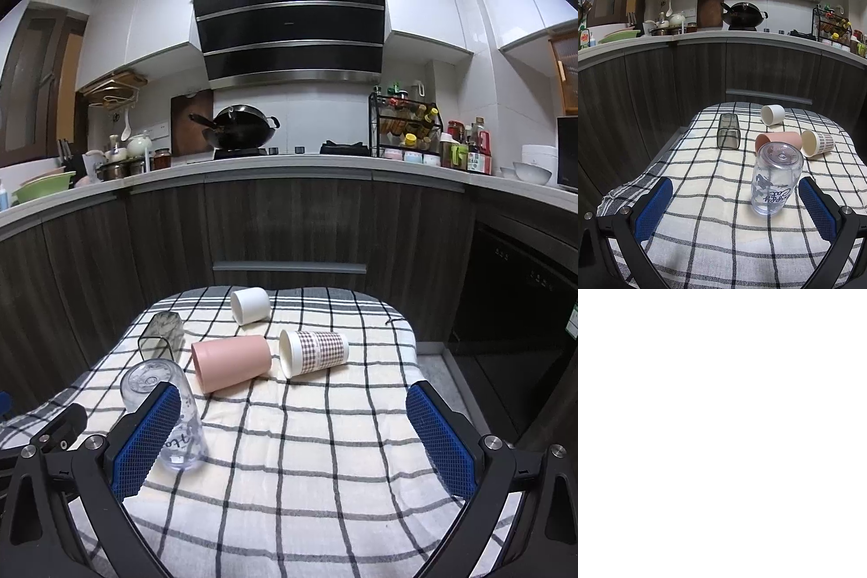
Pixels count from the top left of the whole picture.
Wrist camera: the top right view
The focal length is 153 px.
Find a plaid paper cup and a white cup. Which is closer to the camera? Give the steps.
Plaid paper cup: pixel (818, 143), depth ≈ 33.7 cm
White cup: pixel (772, 114), depth ≈ 45.8 cm
Compare the depths: 33.7 < 45.8
Answer: plaid paper cup
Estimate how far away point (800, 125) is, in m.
0.509
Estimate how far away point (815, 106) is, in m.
0.914
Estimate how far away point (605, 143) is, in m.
0.474
